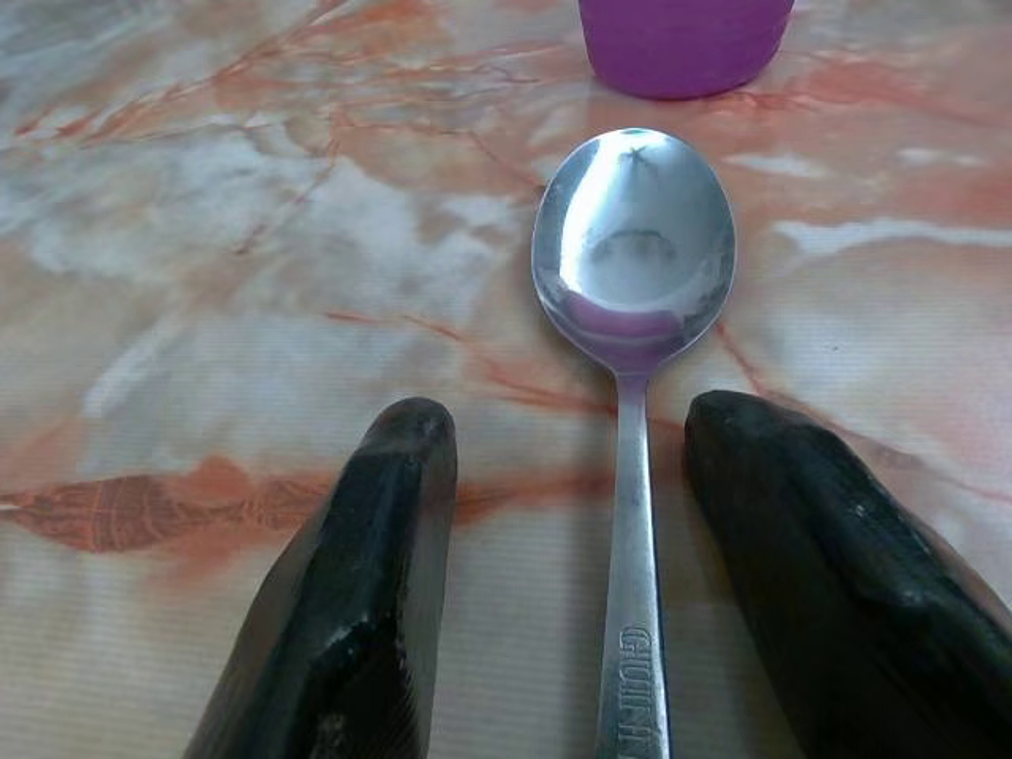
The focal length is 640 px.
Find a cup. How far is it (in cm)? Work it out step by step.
Pixel: (685, 38)
Edge pixels: (587, 50), (775, 50)
Size in pixels = 775 - 587 = 188 px
True size ≈ 4.9 cm
Distance = focal length · true size / size in pixels = 640 · 4.9 / 188 = 16.7 cm
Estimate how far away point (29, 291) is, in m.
0.160
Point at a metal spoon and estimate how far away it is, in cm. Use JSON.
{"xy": [634, 239], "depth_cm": 13.1}
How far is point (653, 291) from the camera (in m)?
0.126
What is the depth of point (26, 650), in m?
0.097
